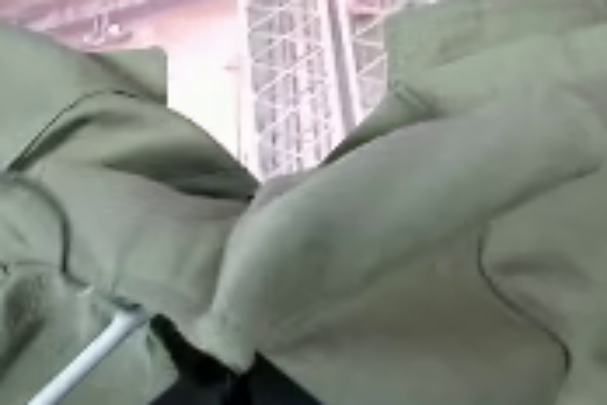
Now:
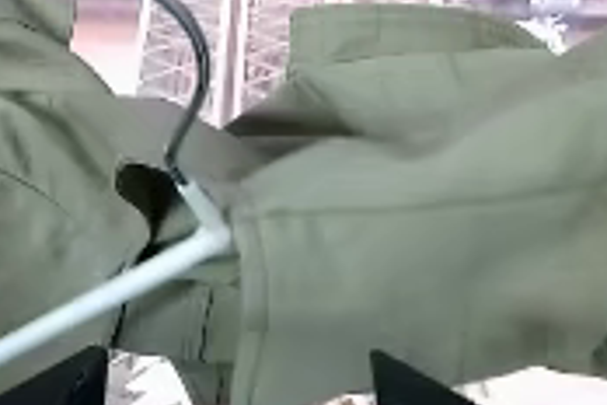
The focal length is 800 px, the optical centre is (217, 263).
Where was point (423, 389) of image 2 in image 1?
on the gripper
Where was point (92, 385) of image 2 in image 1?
on the gripper
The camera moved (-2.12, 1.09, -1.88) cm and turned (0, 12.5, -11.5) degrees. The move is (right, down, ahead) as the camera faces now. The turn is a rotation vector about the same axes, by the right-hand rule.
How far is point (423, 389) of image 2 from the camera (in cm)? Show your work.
In image 1: it moves with the camera, so can't triangulate
Estimated depth ≈ 14.2 cm
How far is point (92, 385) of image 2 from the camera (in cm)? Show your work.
In image 1: it moves with the camera, so can't triangulate
Estimated depth ≈ 15.3 cm
